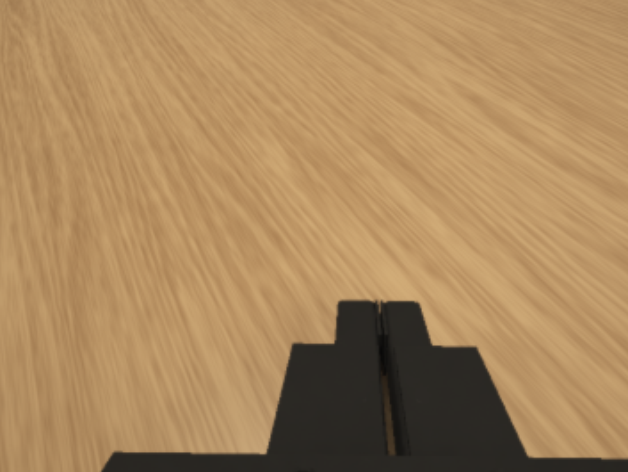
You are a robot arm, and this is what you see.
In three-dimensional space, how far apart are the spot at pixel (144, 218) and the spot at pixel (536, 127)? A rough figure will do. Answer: 19 centimetres
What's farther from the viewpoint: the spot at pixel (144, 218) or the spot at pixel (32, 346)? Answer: the spot at pixel (144, 218)
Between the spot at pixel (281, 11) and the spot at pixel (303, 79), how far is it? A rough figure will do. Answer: 11 centimetres
